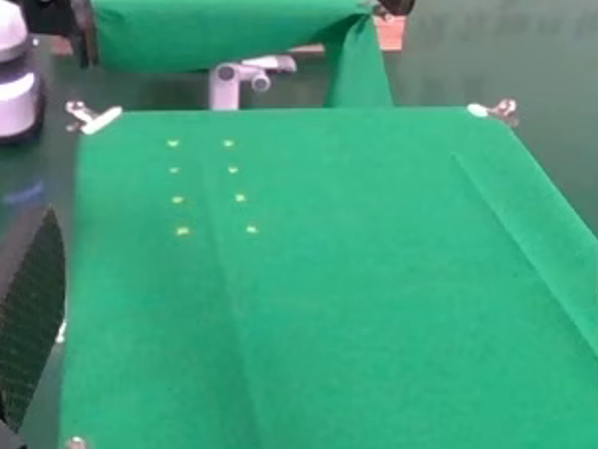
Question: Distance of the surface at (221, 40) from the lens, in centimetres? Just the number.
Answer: 146.1

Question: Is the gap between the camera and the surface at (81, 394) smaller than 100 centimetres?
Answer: yes

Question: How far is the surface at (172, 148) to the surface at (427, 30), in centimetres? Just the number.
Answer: 179.5

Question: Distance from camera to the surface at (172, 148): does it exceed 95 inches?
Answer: no

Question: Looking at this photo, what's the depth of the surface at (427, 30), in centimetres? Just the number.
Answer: 267.3

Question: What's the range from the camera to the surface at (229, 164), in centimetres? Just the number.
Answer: 102.4

